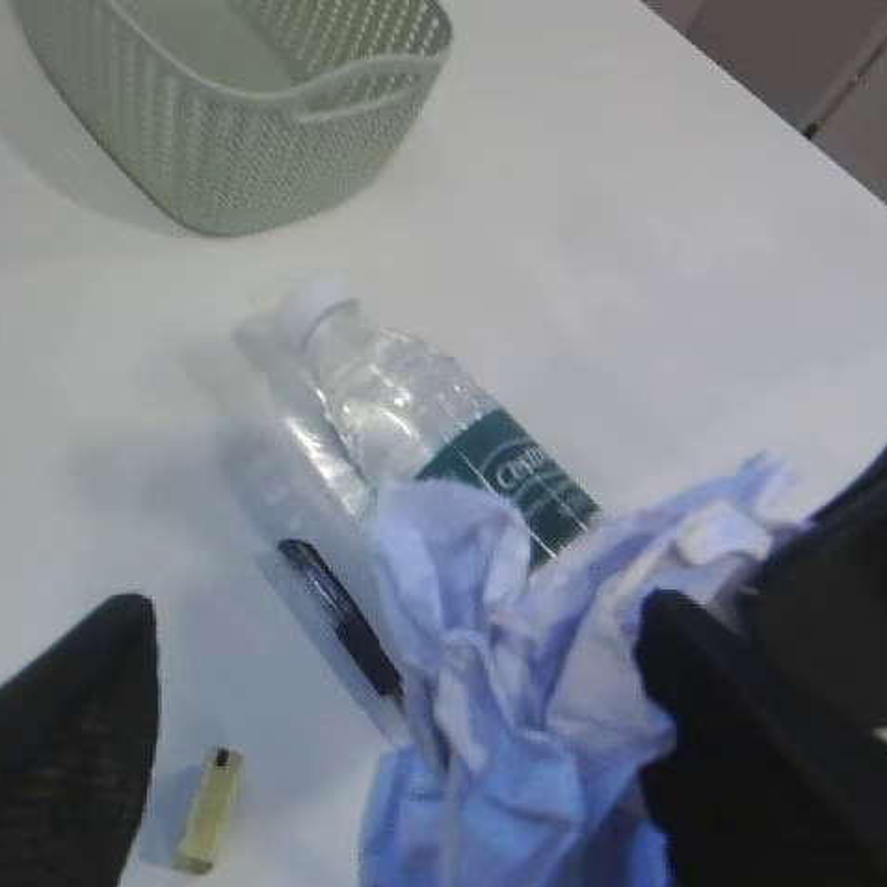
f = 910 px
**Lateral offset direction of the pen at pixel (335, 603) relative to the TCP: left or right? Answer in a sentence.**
Relative to the end effector, the pen at pixel (335, 603) falls on the left.

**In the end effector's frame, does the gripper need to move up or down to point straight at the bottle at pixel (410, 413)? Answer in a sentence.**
To aim directly at the bottle at pixel (410, 413), the end effector must shift, in its own frame, down.

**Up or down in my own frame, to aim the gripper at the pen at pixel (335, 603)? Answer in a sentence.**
In the gripper frame, the vertical direction toward the pen at pixel (335, 603) is down.

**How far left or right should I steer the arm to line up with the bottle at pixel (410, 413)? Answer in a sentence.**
I need to move sideways to line up with the bottle at pixel (410, 413), and the move is 0.8 centimetres to the right.

